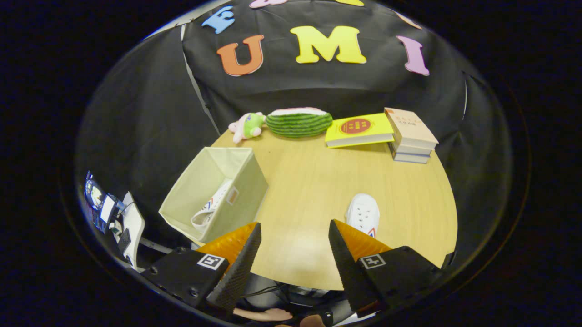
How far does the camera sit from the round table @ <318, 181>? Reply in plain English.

From where the picture was taken, the round table @ <318, 181> is about 47 centimetres away.

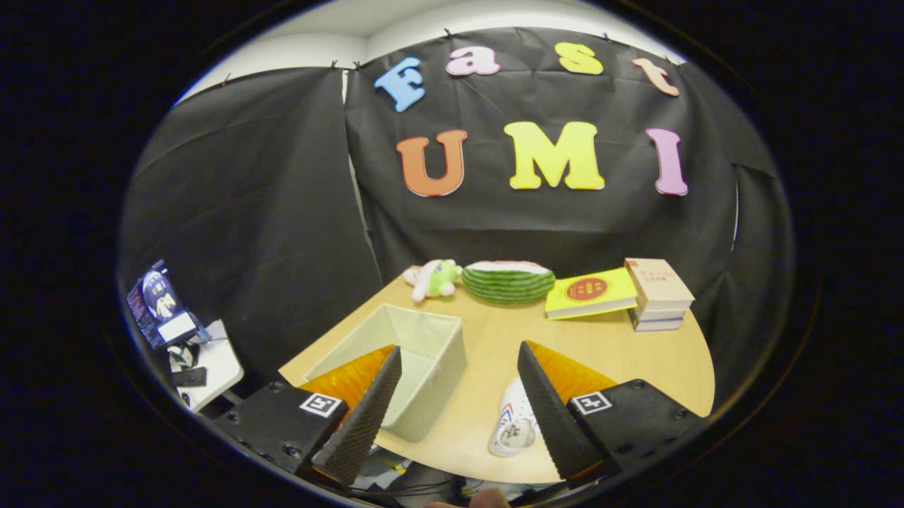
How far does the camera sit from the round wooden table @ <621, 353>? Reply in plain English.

From where the picture was taken, the round wooden table @ <621, 353> is about 41 centimetres away.

